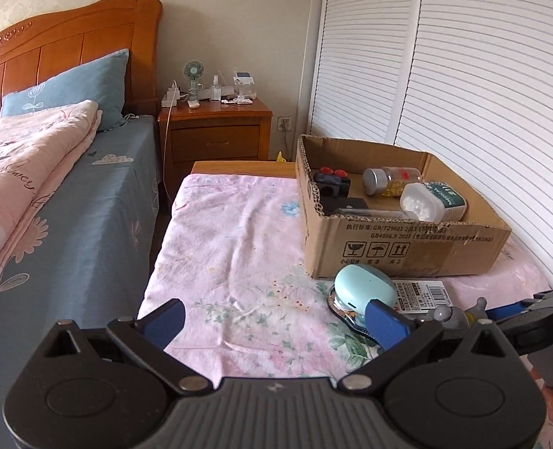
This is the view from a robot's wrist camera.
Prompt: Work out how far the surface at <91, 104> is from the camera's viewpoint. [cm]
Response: Around 78.3 cm

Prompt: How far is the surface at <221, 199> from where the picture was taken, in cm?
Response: Around 38.5 cm

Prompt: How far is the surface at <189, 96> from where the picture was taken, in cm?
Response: Around 115.2 cm

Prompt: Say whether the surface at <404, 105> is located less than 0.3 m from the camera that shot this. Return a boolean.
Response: False

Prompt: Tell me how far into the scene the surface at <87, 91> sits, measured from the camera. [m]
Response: Around 0.812 m

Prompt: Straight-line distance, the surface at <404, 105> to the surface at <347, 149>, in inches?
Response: Around 19.8 in

